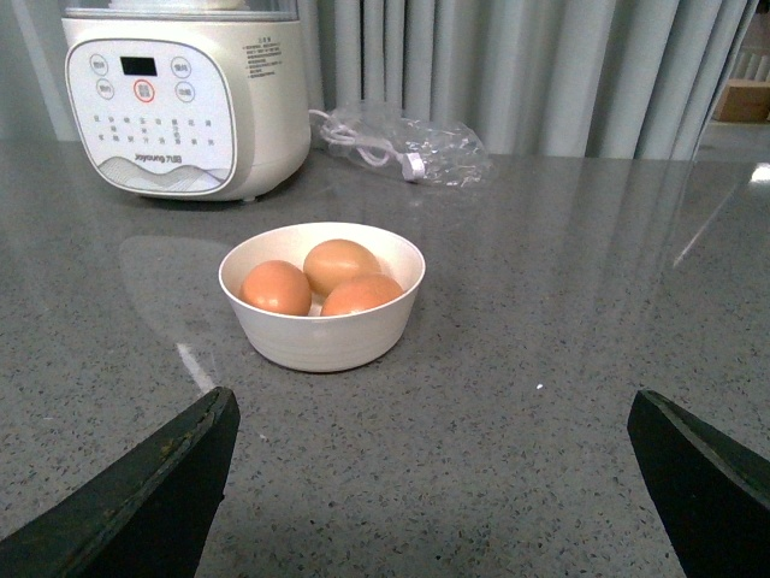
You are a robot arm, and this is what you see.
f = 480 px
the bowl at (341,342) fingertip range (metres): 0.150
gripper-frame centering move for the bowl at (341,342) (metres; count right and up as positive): -0.031, -0.075
